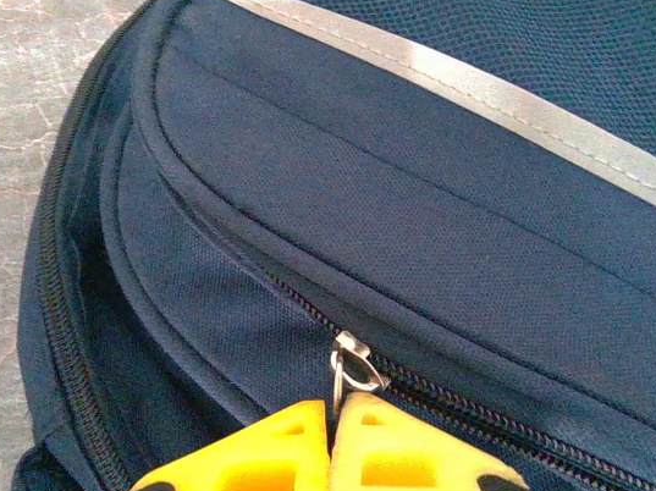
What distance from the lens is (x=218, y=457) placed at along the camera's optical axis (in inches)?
2.75

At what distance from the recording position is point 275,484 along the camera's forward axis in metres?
0.072

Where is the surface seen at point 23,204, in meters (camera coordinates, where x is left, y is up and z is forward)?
(0.124, 0.017, 0.195)

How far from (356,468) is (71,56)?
0.764 feet

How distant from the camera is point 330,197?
0.120m

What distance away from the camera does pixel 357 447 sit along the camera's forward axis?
0.233 feet

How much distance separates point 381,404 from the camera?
0.284 ft

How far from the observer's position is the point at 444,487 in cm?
6.2

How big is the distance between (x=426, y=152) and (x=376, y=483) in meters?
0.082

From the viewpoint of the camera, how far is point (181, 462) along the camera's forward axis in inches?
2.71

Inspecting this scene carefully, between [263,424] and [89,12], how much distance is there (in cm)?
23.6

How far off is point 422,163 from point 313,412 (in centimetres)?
7.0

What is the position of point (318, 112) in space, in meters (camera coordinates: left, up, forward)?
(0.003, 0.035, 0.126)

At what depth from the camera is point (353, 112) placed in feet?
0.411

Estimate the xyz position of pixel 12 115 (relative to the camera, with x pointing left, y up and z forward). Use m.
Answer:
(0.137, 0.056, 0.208)

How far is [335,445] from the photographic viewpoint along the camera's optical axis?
7.2cm
